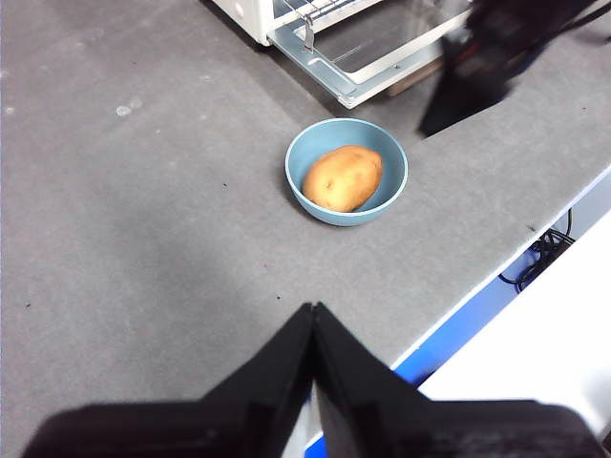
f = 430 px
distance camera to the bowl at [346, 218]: 41.3 cm
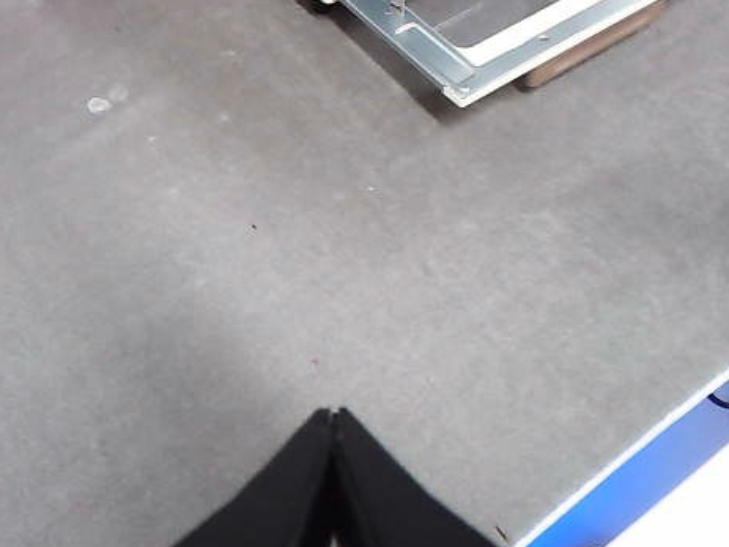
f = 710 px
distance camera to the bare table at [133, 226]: 48.5 cm
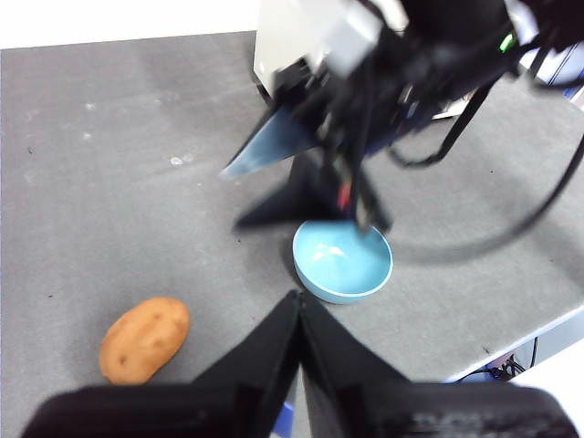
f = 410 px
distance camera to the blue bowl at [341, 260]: 53.7 cm
